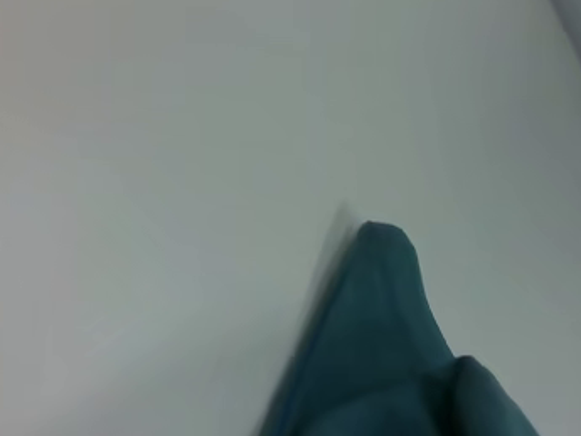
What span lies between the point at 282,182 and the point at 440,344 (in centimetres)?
9.5

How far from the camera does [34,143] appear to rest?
0.221 meters

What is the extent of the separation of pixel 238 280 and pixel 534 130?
17.07 inches

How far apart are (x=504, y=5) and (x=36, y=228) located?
0.599 meters

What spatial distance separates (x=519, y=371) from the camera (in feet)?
1.431

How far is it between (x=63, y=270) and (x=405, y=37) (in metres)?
0.320

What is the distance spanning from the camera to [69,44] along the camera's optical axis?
248 millimetres

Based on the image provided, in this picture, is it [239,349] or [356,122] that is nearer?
[239,349]

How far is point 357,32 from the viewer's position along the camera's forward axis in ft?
1.447

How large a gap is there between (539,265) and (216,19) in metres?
0.275

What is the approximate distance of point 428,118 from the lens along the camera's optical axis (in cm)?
47.6

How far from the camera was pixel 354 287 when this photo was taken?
1.066 ft

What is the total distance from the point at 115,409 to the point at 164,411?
16mm

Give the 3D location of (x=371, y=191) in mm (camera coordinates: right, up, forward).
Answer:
(30, 10, 377)

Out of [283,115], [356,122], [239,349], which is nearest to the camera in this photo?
[239,349]

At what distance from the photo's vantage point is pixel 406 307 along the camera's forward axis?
1.156ft

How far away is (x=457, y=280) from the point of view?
1.364 feet

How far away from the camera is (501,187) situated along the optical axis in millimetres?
534

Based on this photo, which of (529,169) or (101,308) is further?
(529,169)

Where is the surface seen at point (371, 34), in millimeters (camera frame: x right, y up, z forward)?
(35, 80, 456)

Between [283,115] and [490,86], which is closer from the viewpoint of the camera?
[283,115]

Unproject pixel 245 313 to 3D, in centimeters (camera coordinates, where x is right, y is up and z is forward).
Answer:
(-1.2, -2.5, 26.3)

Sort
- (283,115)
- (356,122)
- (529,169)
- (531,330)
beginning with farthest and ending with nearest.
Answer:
(529,169) > (531,330) > (356,122) > (283,115)
